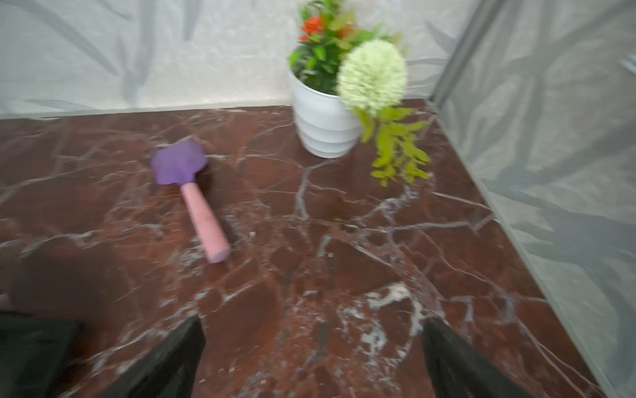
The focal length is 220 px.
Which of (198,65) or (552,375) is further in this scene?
(198,65)

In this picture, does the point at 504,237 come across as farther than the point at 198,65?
No

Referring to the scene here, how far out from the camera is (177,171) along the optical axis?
0.976ft

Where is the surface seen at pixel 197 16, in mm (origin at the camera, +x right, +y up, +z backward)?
(-167, 253, -331)

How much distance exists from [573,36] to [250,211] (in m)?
0.448

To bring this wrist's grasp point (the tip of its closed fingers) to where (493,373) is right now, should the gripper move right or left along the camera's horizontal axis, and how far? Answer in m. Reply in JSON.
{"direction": "right", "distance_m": 0.053}

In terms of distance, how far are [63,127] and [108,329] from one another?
33.3cm

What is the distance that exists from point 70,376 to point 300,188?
11.55 inches

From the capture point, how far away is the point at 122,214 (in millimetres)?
291

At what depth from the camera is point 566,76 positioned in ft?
0.923

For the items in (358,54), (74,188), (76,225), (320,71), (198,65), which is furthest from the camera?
(198,65)

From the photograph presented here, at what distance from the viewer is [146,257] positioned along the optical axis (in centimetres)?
26.4

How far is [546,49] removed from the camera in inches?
11.75

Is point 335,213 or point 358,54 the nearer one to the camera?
point 358,54

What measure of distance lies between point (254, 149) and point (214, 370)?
0.271 meters

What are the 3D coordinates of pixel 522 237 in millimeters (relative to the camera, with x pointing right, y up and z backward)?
(328, -55, -346)

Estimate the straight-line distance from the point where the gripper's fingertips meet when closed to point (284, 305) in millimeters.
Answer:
165

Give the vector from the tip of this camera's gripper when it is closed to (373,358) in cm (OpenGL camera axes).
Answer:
(6.4, -9.9, -13.1)

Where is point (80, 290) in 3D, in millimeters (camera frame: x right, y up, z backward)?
(-251, -93, -243)

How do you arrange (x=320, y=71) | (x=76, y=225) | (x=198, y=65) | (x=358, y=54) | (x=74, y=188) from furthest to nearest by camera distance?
(x=198, y=65)
(x=74, y=188)
(x=76, y=225)
(x=320, y=71)
(x=358, y=54)

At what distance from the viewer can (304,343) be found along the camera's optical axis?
0.229 metres

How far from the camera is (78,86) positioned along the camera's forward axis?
379 mm

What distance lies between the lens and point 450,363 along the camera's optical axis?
76 mm

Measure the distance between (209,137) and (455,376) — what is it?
0.393 meters

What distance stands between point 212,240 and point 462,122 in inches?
19.04

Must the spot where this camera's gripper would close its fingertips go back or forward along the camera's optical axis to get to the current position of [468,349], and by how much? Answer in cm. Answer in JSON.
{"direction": "back", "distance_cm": 2.1}

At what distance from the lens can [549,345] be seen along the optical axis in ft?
0.785
